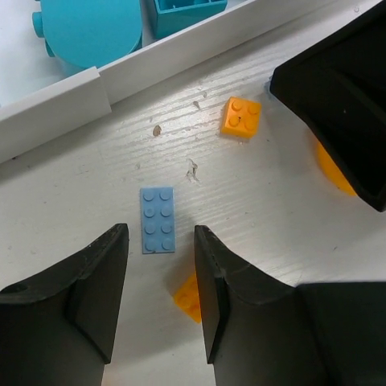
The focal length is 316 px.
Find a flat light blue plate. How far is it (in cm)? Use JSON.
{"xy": [157, 219], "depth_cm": 15.5}
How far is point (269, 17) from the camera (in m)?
0.148
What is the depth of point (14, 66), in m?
0.149
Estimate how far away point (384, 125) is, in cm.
10.2
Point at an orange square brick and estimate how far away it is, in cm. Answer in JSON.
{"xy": [241, 118], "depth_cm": 15.2}
